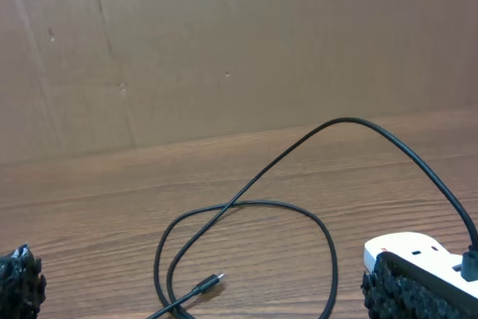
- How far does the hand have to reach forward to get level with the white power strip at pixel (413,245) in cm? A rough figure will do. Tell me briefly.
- Around 16 centimetres forward.
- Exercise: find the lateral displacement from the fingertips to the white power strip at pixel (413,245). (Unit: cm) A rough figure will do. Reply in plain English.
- Roughly 18 centimetres to the right for the white power strip at pixel (413,245).
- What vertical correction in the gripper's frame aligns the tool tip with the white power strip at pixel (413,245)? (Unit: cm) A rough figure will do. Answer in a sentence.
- The up/down move of the end effector in its own frame that lines it up with the white power strip at pixel (413,245) is 13 centimetres down.
